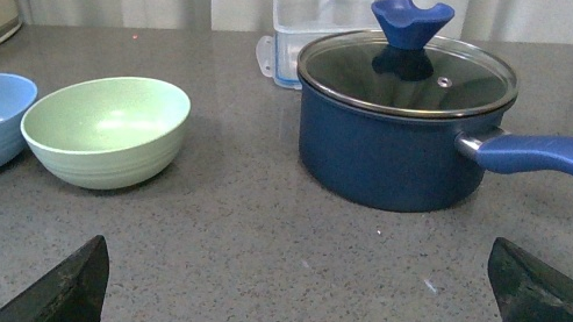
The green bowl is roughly 4.9 inches across.
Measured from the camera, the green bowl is 16.9 inches away.
